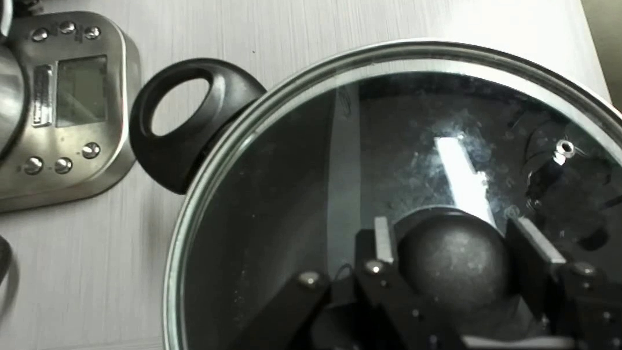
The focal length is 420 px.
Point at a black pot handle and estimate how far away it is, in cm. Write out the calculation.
Location: (234, 95)
Opposite edges: (142, 167), (227, 61)
Span in pixels = sqrt((227 - 142)**2 + (167 - 61)**2) = 136 px
Physical span ~ 7.9 cm
Distance from the camera = focal length * physical span / span in pixels = 420 * 7.9 / 136 = 24.4 cm
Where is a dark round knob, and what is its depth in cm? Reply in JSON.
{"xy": [454, 257], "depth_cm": 15.8}
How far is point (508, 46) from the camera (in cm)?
36.4
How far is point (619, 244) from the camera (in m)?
0.213
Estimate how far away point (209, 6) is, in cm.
40.1
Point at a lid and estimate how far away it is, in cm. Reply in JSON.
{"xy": [278, 179], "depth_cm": 22.5}
